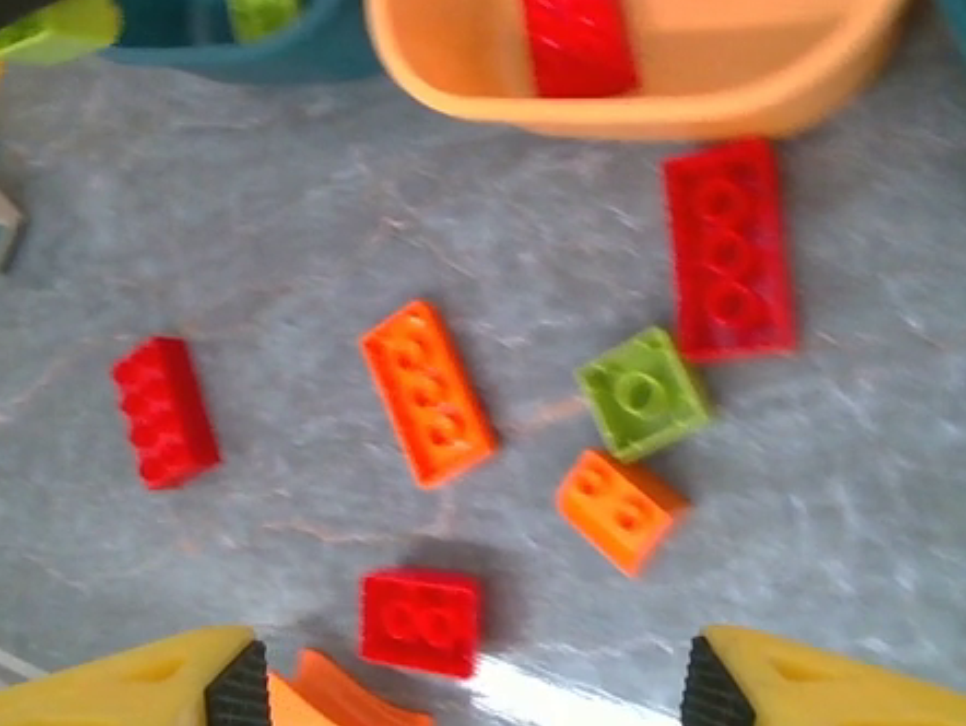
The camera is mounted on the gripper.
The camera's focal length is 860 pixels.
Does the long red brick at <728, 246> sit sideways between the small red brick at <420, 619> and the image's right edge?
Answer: Yes.
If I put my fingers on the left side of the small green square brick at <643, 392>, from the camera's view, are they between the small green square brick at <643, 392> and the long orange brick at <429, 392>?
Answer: Yes.
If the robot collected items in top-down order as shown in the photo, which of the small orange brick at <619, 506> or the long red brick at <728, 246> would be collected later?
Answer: The small orange brick.
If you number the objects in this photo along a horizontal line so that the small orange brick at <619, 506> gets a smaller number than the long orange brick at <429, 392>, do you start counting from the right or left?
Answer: Right.
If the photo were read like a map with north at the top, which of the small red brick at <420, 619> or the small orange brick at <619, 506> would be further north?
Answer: The small orange brick.
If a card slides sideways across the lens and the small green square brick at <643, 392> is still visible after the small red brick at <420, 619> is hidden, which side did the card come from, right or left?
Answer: Left.
